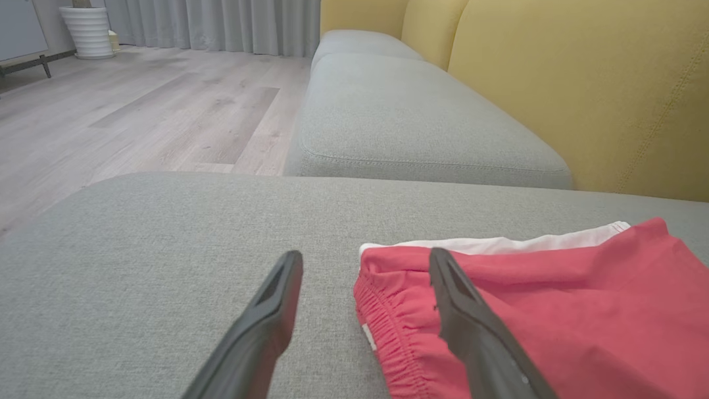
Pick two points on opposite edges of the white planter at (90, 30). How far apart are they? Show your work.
Physical span ≈ 27.5 cm
Endpoints: (72, 34), (108, 28)
Span in pixels = √((108 − 72)² + (34 − 28)²) = 36 px
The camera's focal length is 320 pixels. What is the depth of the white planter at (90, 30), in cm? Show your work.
Distance from the camera = focal length × physical span / span in pixels = 320 × 27.5 / 36 = 244.4 cm
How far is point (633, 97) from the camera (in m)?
0.545
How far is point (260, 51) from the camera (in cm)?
327.5
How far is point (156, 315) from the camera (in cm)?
21.0
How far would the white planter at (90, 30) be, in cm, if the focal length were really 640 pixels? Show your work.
Distance from the camera = focal length × physical span / span in pixels = 640 × 27.5 / 36 = 488.9 cm
